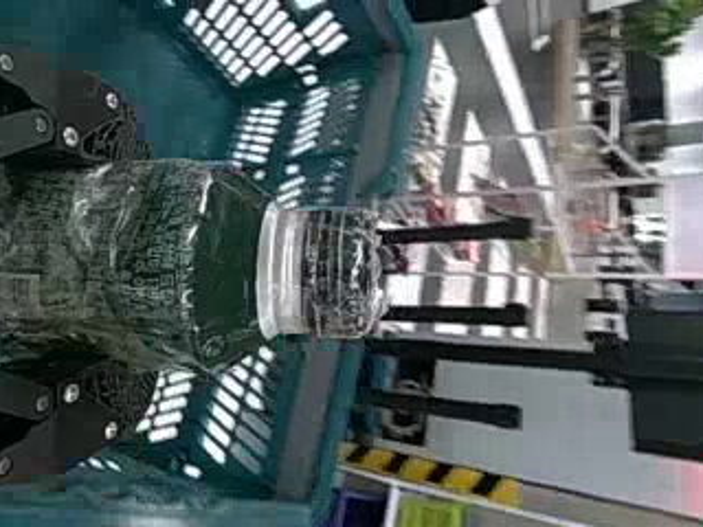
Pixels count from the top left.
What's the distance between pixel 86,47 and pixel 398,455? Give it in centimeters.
about 195.1cm
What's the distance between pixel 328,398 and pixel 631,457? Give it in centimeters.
about 173.2cm
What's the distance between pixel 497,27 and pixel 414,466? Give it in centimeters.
about 389.7cm
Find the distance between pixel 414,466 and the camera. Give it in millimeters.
about 1942mm
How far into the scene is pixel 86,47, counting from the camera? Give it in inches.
about 16.7in
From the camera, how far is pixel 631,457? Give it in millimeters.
about 1663mm
